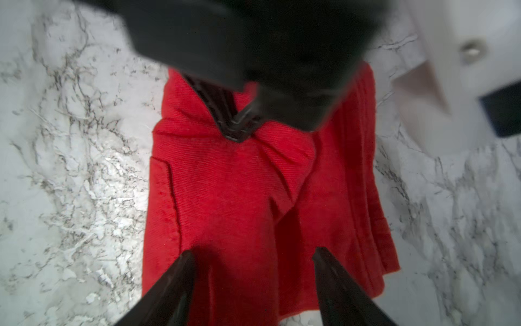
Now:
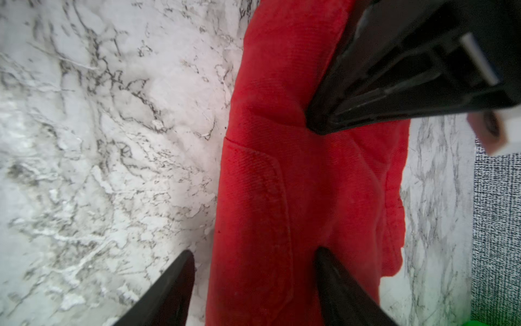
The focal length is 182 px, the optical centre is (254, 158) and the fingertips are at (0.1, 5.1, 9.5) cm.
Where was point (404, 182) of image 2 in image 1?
[414, 193]
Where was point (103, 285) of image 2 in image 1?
[87, 266]
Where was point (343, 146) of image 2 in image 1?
[245, 150]
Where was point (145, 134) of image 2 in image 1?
[117, 157]
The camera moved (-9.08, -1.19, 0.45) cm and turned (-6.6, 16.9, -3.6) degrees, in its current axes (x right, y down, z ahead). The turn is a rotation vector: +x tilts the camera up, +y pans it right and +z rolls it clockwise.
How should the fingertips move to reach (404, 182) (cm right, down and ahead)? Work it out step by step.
In image 1: (414, 193)
Lens distortion: small
Corrected for the turn = (414, 193) rotated by (6.6, -16.9, 3.6) degrees = (334, 174)
Parallax in x = 334 - 404 = -70 px
Pixels from centre = 334 - 254 = 80 px
Depth = (focal length * move right - pixels from centre * move ahead) / parallax = (182 * (-9.08) - 80 * 0.45) / (-70) = (-1652.56 - 36) / (-70) = -1688.56 / (-70) = 24.1 cm
Right of the camera ≈ 20.0 cm
Down from the camera ≈ 3.0 cm
Offset = (right, down, depth) - fingertips = (20.0, 3.0, 24.1) - (0.1, 5.1, 9.5) = (19.9, -2.1, 14.6) cm
Is that point where the fingertips would close? no
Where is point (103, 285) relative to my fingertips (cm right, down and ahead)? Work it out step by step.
In image 1: (87, 266)
Lens distortion: small
Corrected for the turn = (87, 266) rotated by (6.6, -16.9, 3.6) degrees = (-42, 262)
Parallax in x = -42 - 103 = -145 px
Pixels from centre = -42 - 254 = -296 px
Depth = (focal length * move right - pixels from centre * move ahead) / parallax = (182 * (-9.08) - (-296) * 0.45) / (-145) = (-1652.56 - (-133.2)) / (-145) = -1519.36 / (-145) = 10.5 cm
Right of the camera ≈ -8.7 cm
Down from the camera ≈ 6.8 cm
Offset = (right, down, depth) - fingertips = (-8.7, 6.8, 10.5) - (0.1, 5.1, 9.5) = (-8.8, 1.7, 1.0) cm
Is that point where the fingertips would close? no
